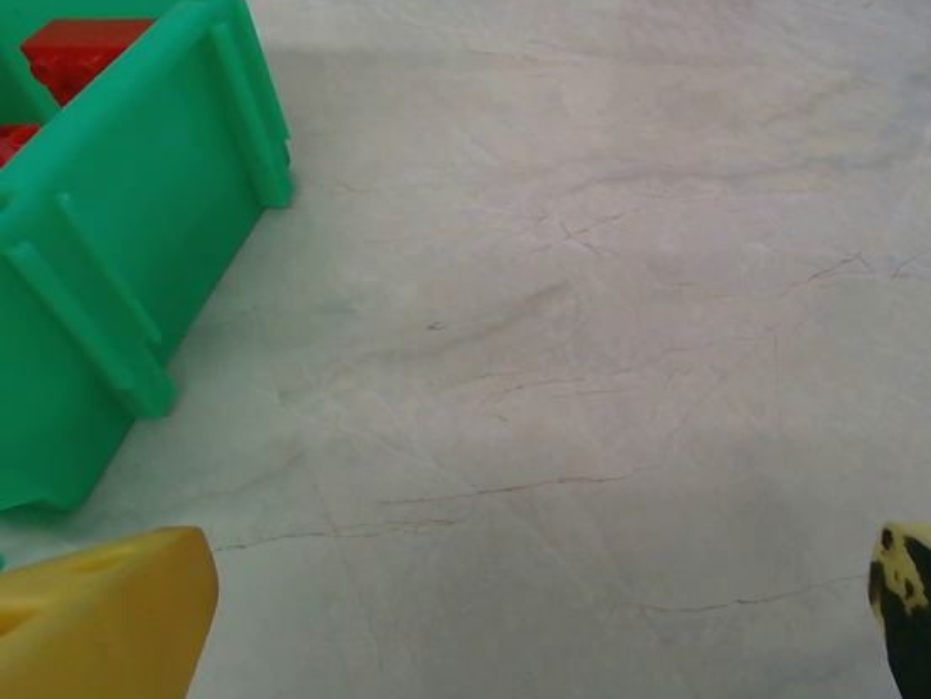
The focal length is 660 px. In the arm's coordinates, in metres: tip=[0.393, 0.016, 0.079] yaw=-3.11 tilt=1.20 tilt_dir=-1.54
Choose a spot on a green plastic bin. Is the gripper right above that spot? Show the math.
Green plastic bin: at (132, 199)
Going straight down, the gripper lands at: (540, 682)
Error right in the image ≈ -0.103 m
Error up in the image ≈ 0.095 m
Image right, in the arm's axes = (cos(yaw), sin(yaw)) = (cos(-3.11), sin(-3.11)) = (-1.000, -0.032)
Image up, in the arm's axes = (-sin(yaw), cos(yaw)) = (0.032, -1.000)
Move = error right × image right + error up × image up = -0.103 × (-1.000, -0.032) + 0.095 × (0.032, -1.000) = (0.106, -0.092) m
New position = tip + move = (0.393, 0.016) + (0.106, -0.092) = (0.499, -0.076) m
Length of the move = √(0.106² + (-0.092)²) = 0.140 m
Lined up (within 0.02 m)? 0.140 ≥ 0.02, so no
